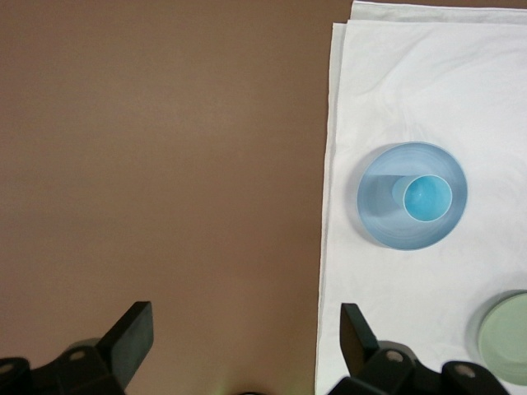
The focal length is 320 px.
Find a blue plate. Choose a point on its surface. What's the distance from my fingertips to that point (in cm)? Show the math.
Where the fingertips would meet: pixel (246, 321), depth ~ 16.4 cm
Blue plate: pixel (384, 220), depth ~ 59.3 cm
Ahead = object depth - fingertip depth = 59.3 - 16.4 = 42.9 cm
Right of the fingertips ~ 23.2 cm
Down from the fingertips ~ -2.7 cm
Total distance = sqrt(ahead**2 + right**2 + down**2) = sqrt(42.9**2 + 23.2**2 + (-2.7)**2) = 48.8 cm
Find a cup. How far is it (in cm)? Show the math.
Position in the image: (423, 195)
Opposite edges: (422, 175), (422, 220)
Apparent size = 220 - 175 = 45 px
True size ~ 7.7 cm
Depth = focal length * true size / apparent size = 320 * 7.7 / 45 = 54.8 cm
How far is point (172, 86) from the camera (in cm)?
57.6
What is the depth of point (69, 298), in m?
0.660
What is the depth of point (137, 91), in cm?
58.0
